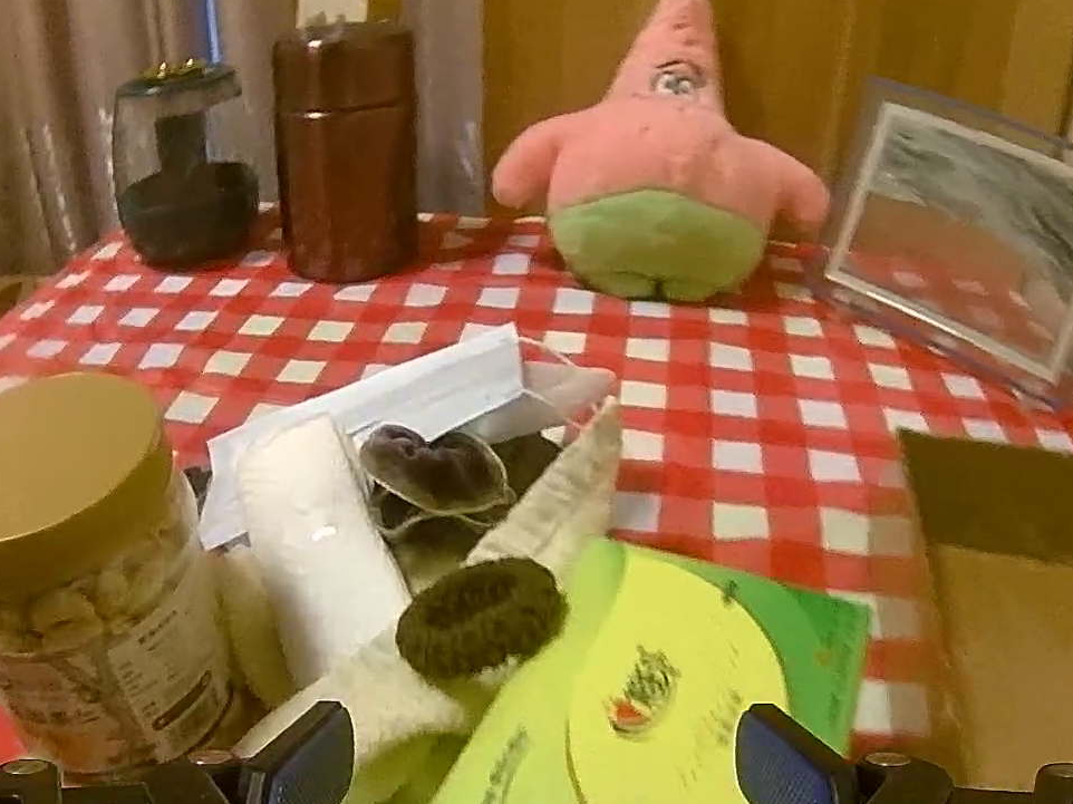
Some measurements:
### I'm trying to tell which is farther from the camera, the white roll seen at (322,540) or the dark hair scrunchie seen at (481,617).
the white roll

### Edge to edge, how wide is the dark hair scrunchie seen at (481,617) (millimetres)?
53 mm

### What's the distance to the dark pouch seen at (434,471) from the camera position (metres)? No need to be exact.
0.29 m

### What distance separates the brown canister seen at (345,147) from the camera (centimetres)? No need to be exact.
56 cm

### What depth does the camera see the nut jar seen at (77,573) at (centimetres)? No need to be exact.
22 cm

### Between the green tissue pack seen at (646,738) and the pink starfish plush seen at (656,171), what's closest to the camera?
the green tissue pack

